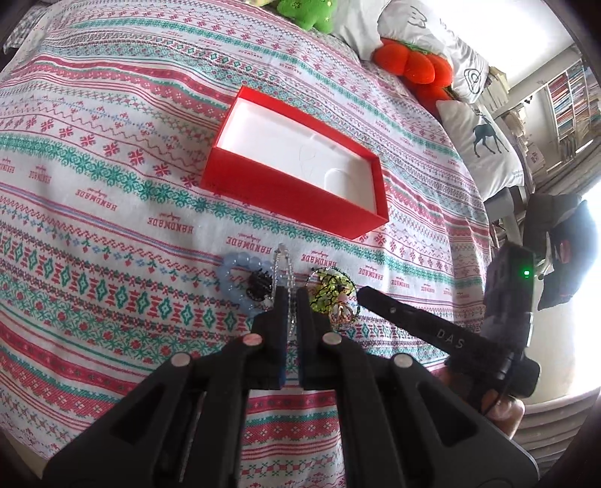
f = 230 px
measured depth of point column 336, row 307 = 8 in
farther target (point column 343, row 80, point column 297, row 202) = point column 343, row 80
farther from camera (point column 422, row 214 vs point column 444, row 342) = point column 422, row 214
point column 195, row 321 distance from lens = 6 in
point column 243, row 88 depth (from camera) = 7 in
